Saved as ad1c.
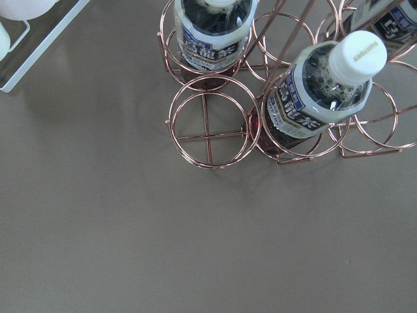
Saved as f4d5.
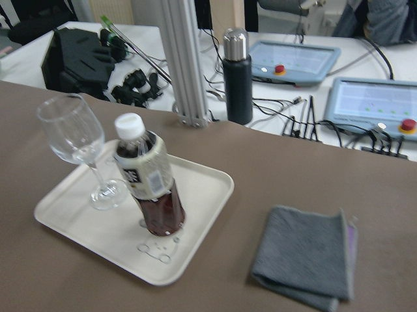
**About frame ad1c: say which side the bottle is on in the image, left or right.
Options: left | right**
right

